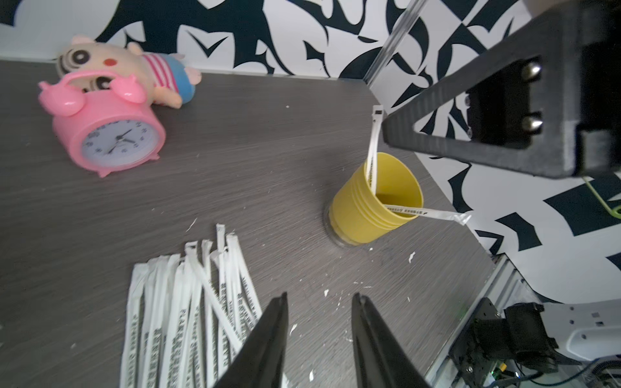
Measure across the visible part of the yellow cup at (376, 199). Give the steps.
Physical span ≈ 18.2 cm
Edges: (329, 234), (412, 174)
Apparent span = √((412 - 329)² + (234 - 174)²) = 102 px
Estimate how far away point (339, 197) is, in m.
0.392
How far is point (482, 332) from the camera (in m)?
0.439
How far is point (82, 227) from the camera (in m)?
0.276
